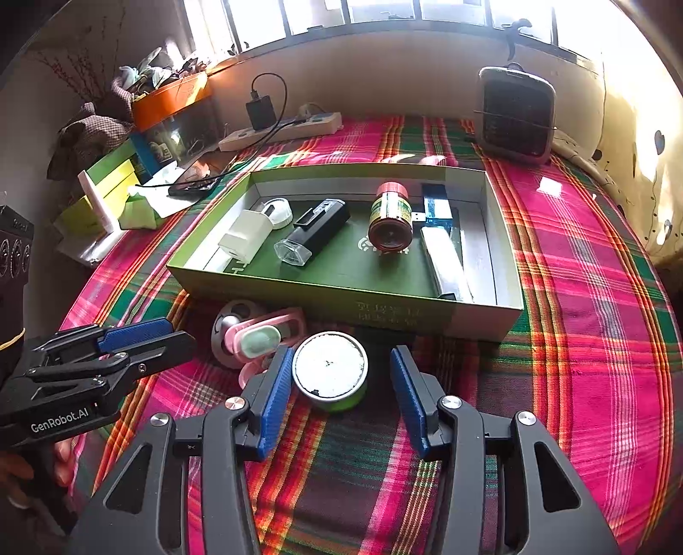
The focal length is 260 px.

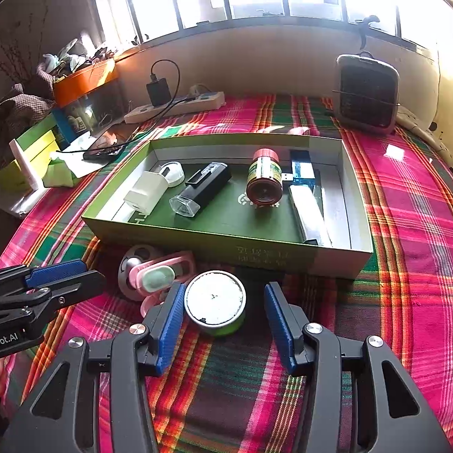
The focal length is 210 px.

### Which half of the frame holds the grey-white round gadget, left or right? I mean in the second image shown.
left

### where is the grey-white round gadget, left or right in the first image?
left

